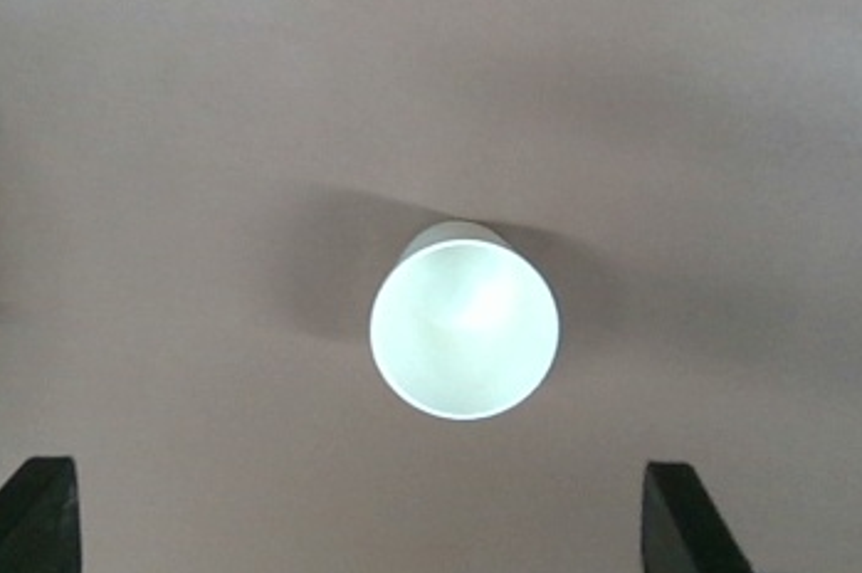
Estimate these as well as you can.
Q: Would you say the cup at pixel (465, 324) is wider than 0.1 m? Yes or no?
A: no
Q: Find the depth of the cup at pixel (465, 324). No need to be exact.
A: about 0.41 m
